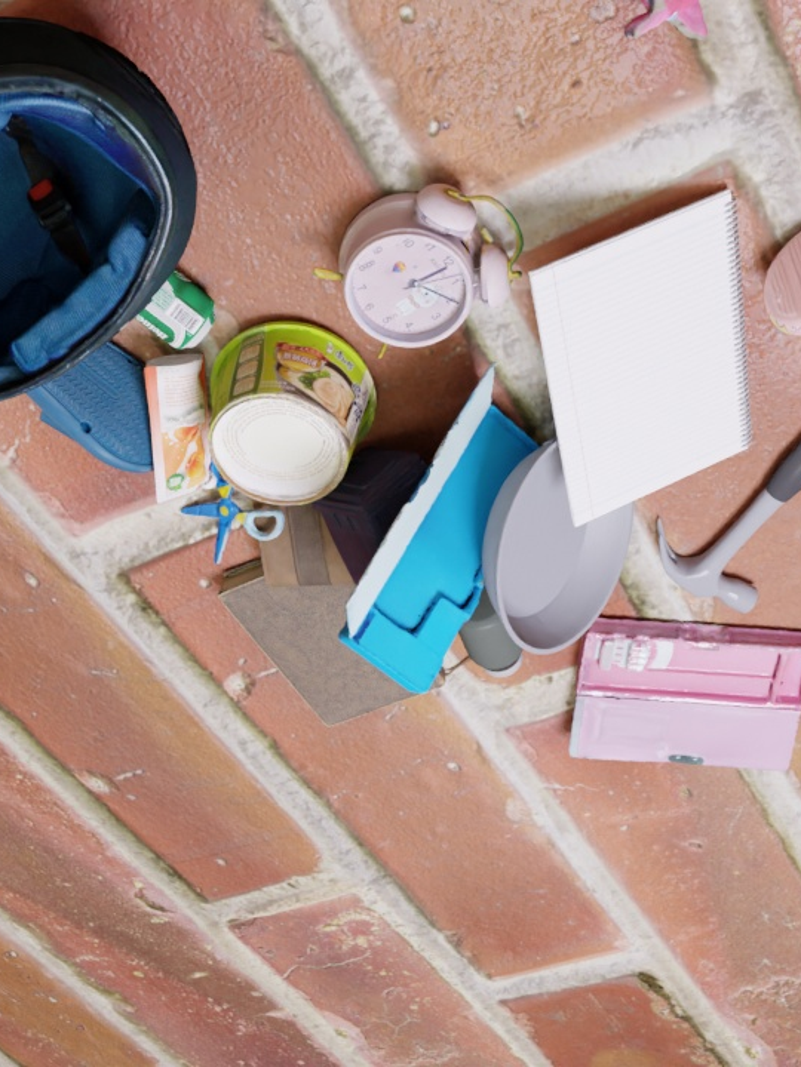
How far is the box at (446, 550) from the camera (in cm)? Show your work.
Opposite edges: (517, 425), (375, 668)
Actual span ~ 23.6 cm
Span in the image = sqrt((517 - 375)**2 + (668 - 425)**2) = 281 px
Focal length ~ 1360 px
Distance from the camera = focal length * actual span / span in the image = 1360 * 23.6 / 281 = 114.2 cm
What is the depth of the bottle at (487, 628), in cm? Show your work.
Opposite edges: (474, 609), (513, 673)
Actual span ~ 7.2 cm
Span in the image = sqrt((513 - 474)**2 + (673 - 609)**2) = 75 px
Distance from the camera = focal length * actual span / span in the image = 1360 * 7.2 / 75 = 130.6 cm
